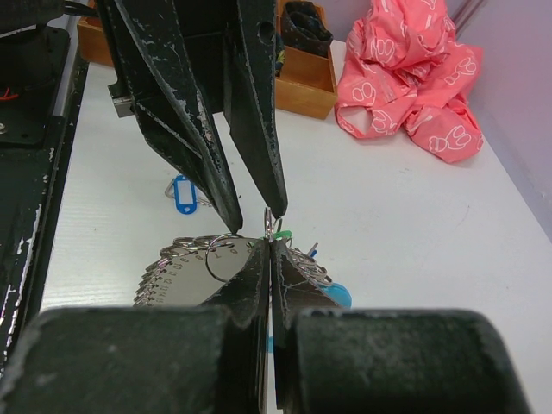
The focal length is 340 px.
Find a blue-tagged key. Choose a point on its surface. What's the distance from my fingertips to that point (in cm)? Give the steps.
Where the fingertips would meet: at (271, 246), depth ~ 14.9 cm
Blue-tagged key: at (182, 194), depth ~ 36.4 cm
Ahead = object depth - fingertip depth = 36.4 - 14.9 = 21.5 cm
Right of the fingertips ~ -9.9 cm
Down from the fingertips ~ -3.2 cm
Distance = sqrt(ahead**2 + right**2 + down**2) = sqrt(21.5**2 + (-9.9)**2 + (-3.2)**2) = 23.9 cm
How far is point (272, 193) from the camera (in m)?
0.158
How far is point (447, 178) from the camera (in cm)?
54.6
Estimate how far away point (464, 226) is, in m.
0.495
